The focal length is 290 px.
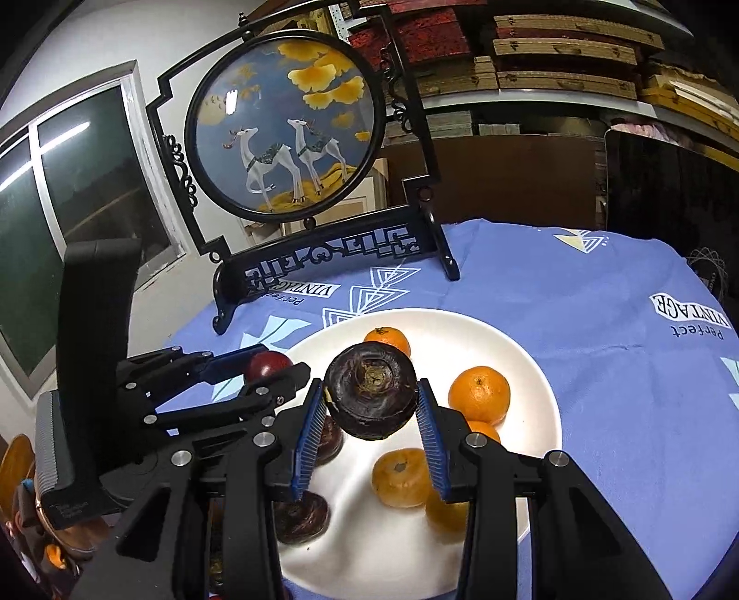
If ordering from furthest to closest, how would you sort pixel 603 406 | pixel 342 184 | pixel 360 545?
pixel 342 184, pixel 603 406, pixel 360 545

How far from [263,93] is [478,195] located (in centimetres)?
86.7

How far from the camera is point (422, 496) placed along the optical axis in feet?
0.464

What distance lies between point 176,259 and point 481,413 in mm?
1446

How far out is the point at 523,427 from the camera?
170mm

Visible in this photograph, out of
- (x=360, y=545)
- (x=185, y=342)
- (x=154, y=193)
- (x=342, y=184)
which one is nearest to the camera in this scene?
(x=360, y=545)

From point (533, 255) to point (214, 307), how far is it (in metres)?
0.571

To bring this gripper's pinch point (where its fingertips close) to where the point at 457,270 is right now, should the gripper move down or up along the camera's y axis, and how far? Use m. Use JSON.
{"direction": "up", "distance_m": 0.095}

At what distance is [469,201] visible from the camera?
38.44 inches

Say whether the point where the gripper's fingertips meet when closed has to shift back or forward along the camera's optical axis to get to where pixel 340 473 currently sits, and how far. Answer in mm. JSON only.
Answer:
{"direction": "forward", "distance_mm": 61}

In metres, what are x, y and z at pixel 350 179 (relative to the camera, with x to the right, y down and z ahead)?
(-0.029, -0.188, 0.364)

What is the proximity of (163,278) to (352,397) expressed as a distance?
1.344 metres

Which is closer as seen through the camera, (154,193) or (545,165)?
(545,165)

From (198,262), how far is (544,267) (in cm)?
137.4

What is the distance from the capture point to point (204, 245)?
411mm

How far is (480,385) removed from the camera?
18.0cm

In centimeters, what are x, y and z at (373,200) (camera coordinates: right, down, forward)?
(0.9, -47.9, 113.5)

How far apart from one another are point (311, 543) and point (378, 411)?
0.434 feet

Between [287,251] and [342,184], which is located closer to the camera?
[342,184]

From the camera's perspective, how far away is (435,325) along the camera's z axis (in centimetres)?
26.7

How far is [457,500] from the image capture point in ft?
0.209

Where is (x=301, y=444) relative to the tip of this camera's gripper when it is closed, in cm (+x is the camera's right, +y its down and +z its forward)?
(-2.2, 0.3, -5.2)

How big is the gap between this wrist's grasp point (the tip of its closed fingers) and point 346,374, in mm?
25

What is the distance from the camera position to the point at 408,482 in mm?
144

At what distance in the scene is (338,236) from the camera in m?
0.419

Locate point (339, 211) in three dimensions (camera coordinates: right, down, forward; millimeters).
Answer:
(-148, -476, 1250)

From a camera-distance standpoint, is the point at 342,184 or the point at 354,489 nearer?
the point at 354,489
